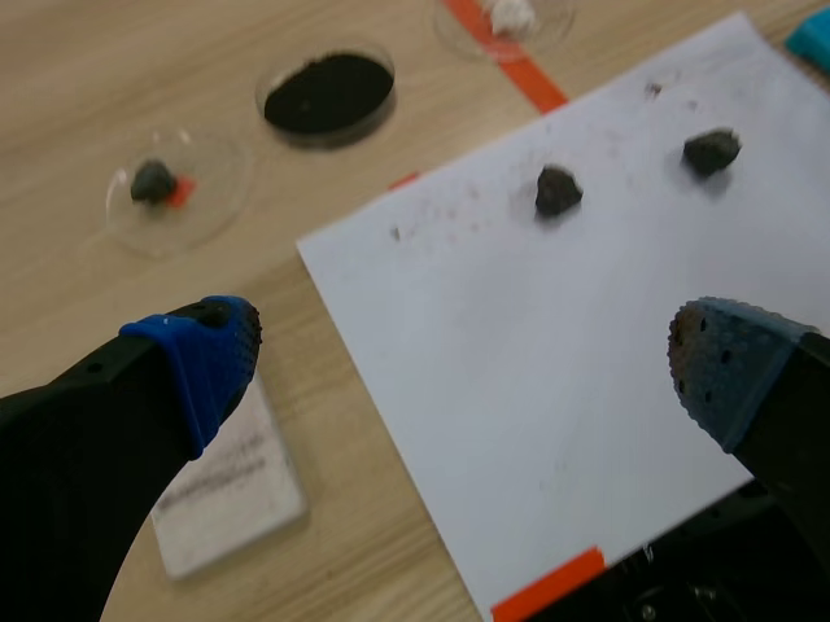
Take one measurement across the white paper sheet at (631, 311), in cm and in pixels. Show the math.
Real span: about 21.5 cm
Edge pixels: (534, 123), (725, 493)
Apparent span = sqrt((725 - 534)^2 + (493 - 123)^2) = 416 px
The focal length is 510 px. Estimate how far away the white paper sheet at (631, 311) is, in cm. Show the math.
Depth = focal length * real span / apparent span = 510 * 21.5 / 416 = 26.4 cm
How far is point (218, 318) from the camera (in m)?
0.099
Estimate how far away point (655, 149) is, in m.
0.283
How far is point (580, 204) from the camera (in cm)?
27.4
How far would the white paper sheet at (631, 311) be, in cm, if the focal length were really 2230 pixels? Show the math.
Depth = focal length * real span / apparent span = 2230 * 21.5 / 416 = 115.3 cm
